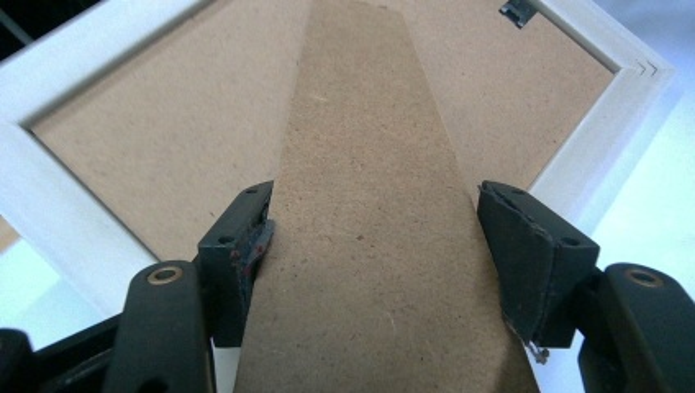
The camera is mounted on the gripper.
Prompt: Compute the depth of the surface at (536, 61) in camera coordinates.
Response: 17.7 cm

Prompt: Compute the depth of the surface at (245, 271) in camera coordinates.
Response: 7.3 cm

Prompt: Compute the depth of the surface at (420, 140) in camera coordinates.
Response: 10.6 cm

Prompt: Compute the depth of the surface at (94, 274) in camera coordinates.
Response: 10.2 cm

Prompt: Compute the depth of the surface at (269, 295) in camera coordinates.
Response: 7.5 cm

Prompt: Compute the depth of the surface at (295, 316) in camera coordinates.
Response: 7.3 cm

